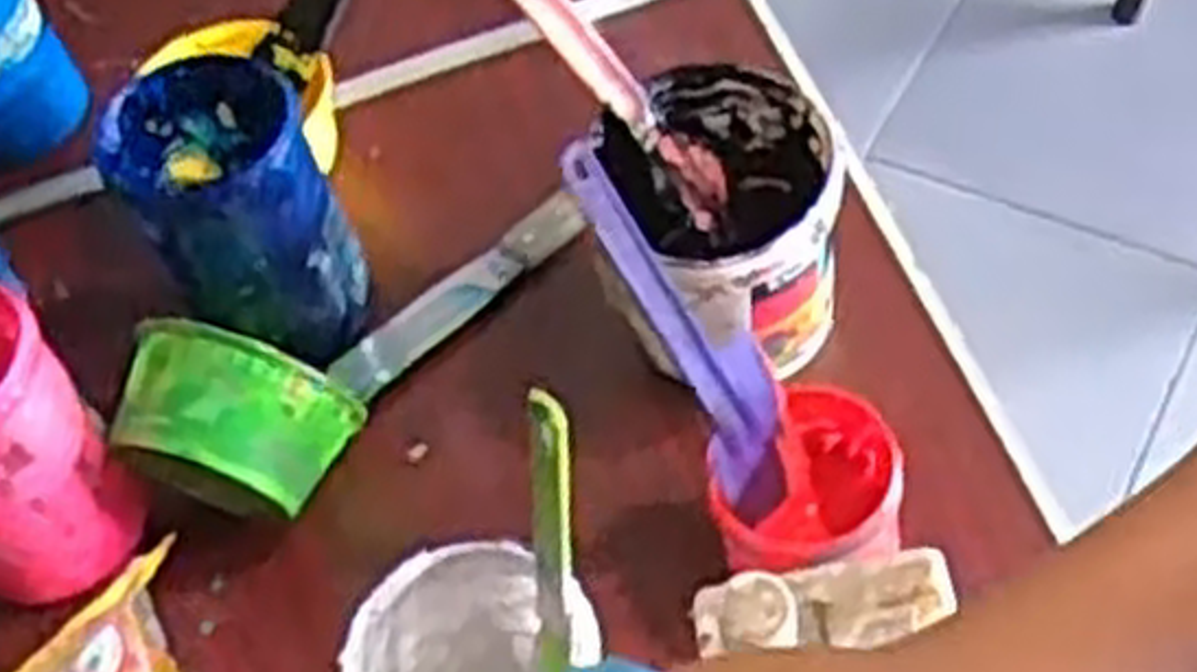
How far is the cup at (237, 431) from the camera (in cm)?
81.3
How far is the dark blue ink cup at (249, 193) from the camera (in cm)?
88.6
